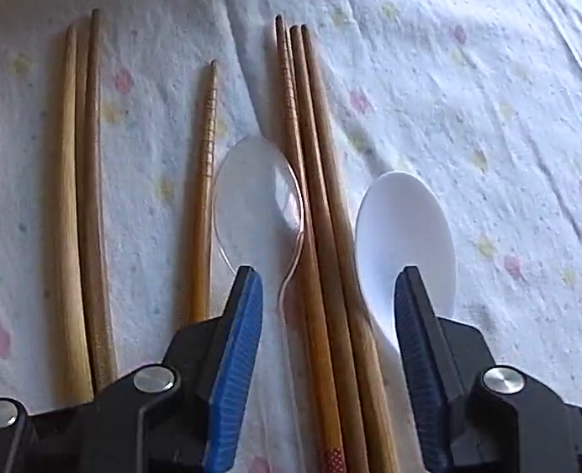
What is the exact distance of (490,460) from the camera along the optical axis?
0.069 metres

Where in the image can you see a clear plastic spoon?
(258, 185)

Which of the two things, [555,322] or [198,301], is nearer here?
[198,301]

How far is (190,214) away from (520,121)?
0.474 feet

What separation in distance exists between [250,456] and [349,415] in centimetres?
3.1

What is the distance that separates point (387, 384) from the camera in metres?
0.155

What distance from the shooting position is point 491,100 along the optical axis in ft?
0.662

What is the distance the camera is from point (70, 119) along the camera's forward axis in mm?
146

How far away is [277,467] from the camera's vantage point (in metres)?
0.140

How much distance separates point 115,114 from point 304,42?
7.3 centimetres

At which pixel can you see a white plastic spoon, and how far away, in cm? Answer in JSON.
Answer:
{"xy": [407, 236], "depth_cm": 16.4}

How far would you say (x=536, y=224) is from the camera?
191 mm

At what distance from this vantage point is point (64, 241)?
13.7 cm

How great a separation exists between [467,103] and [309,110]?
2.82 inches

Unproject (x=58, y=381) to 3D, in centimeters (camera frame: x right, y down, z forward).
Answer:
(-6.4, 4.2, 12.9)

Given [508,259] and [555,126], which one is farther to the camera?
[555,126]

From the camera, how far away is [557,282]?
0.186 meters

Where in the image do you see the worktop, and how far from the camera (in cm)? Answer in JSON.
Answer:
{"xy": [541, 128], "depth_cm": 20.7}

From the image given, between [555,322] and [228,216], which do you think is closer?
[228,216]

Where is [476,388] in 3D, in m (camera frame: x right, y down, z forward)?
(0.029, 0.025, 0.077)

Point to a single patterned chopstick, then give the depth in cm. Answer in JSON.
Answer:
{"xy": [198, 195], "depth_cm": 15.4}
